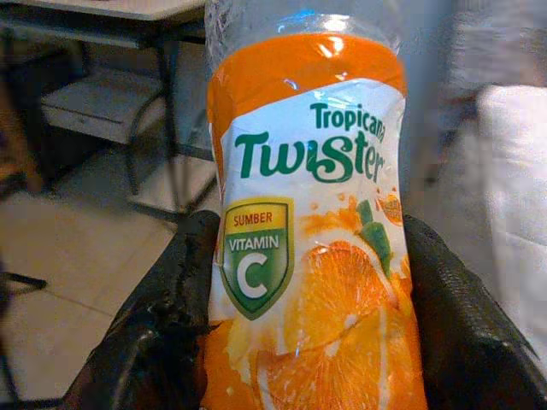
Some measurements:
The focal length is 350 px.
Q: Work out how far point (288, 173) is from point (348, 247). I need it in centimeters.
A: 1.9 cm
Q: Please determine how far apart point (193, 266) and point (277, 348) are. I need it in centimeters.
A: 2.4 cm
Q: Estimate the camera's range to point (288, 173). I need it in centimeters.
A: 6.9 cm
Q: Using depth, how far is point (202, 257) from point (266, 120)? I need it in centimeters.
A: 3.3 cm
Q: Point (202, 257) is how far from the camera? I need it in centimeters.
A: 7.6 cm
